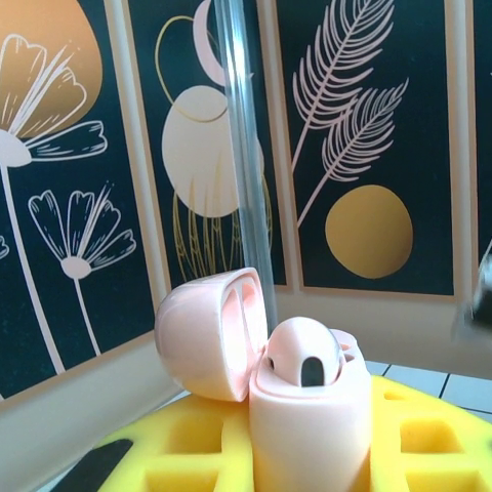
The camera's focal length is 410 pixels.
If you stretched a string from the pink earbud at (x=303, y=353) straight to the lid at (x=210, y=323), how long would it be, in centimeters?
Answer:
1.7 centimeters
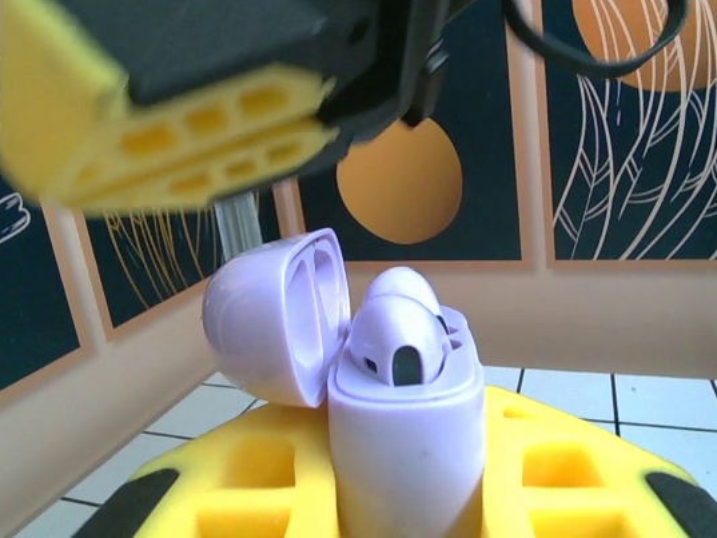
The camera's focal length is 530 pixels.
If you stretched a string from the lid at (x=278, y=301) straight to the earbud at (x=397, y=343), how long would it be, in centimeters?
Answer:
1.6 centimeters
